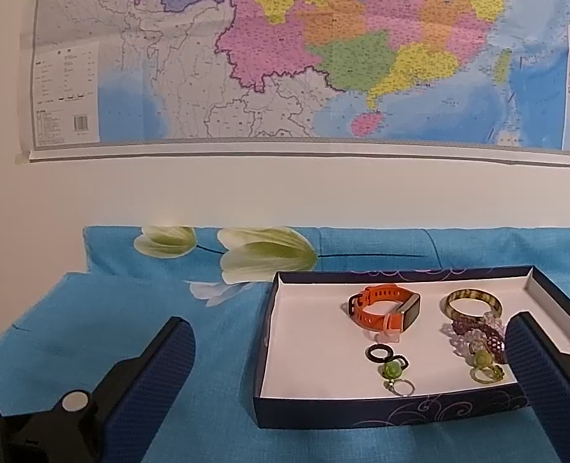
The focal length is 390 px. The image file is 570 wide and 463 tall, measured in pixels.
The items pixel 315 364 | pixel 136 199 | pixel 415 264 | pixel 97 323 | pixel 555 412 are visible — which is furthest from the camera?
pixel 136 199

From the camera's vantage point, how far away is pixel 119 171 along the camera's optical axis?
0.49 meters

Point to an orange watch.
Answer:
(384, 307)

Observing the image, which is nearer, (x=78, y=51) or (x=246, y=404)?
(x=246, y=404)

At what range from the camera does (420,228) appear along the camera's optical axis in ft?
1.56

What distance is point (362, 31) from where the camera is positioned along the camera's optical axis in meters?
0.40

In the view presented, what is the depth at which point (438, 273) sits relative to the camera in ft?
1.29

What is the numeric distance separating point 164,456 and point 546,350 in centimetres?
23.7

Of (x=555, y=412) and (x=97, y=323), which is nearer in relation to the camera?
(x=555, y=412)

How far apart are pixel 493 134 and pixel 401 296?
239 millimetres

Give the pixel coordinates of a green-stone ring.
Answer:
(394, 371)

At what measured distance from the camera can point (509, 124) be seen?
416 mm

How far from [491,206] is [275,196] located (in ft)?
0.93

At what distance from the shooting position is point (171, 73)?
44.3 cm

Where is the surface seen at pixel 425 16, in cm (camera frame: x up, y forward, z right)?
(25.5, 38.4, 15.9)

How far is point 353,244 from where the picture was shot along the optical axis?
470mm

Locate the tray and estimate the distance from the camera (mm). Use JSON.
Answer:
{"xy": [389, 412], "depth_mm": 232}

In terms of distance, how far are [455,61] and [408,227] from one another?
219 mm

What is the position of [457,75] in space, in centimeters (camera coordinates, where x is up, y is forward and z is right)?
(18.9, 40.4, 20.2)

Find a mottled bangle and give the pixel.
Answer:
(472, 305)

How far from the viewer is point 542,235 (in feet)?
1.45
